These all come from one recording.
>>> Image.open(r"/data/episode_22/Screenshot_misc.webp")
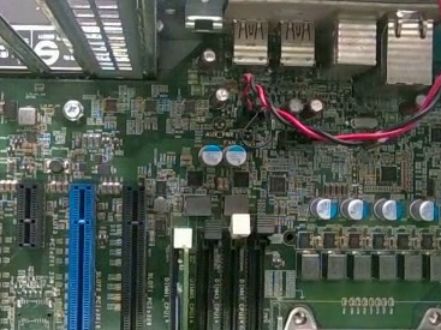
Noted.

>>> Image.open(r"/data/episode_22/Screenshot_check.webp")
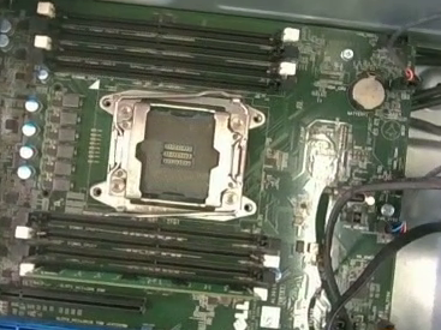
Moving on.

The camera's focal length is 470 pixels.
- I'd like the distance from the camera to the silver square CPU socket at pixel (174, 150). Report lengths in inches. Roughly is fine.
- about 11 inches
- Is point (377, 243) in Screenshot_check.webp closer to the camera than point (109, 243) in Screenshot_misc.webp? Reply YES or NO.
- NO
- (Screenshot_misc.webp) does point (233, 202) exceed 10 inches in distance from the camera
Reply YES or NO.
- NO
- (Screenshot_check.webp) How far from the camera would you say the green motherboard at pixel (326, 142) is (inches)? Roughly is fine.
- about 12 inches
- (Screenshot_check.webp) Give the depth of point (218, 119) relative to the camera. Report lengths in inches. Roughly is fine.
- about 12 inches
